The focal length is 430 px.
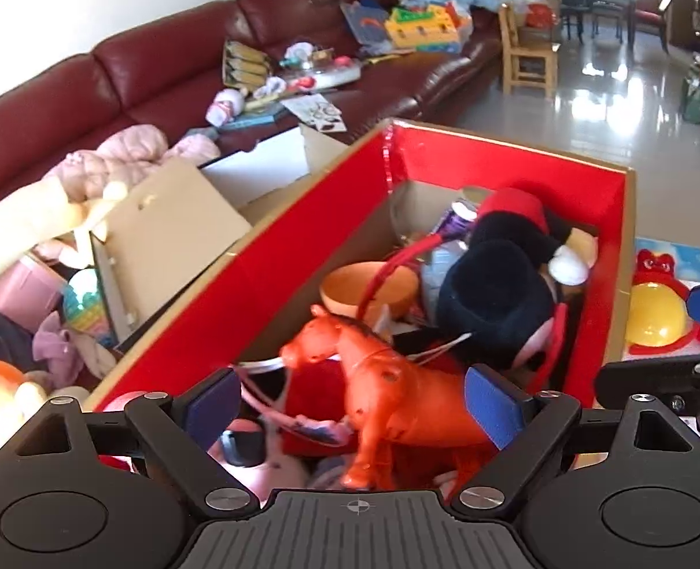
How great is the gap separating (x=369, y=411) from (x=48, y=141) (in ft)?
4.17

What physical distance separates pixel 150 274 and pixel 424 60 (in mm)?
1668

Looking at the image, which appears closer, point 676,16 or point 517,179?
point 517,179

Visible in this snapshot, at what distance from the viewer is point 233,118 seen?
1.34 metres

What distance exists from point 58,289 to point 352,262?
0.63m

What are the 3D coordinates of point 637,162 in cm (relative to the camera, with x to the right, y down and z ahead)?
(142.7, -59.0, 173.6)

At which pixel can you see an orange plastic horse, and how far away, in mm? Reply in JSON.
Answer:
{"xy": [383, 397], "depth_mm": 233}

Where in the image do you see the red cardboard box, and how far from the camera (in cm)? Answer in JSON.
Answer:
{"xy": [504, 160], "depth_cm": 40.1}

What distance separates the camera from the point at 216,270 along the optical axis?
0.31 m

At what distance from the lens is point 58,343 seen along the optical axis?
57.5cm

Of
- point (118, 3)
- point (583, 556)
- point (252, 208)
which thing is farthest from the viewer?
point (118, 3)

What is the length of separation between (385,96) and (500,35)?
4.787 feet

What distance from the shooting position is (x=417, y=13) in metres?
1.82

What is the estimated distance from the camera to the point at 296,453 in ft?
0.95

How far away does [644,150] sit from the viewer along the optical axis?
1.81 meters

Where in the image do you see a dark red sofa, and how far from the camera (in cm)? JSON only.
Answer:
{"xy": [48, 125], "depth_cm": 98.1}

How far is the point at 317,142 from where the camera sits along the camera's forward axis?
0.78 meters

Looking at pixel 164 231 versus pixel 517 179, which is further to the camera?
pixel 164 231

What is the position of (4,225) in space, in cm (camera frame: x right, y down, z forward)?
(-61.6, -9.8, 58.2)

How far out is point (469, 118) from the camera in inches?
87.94
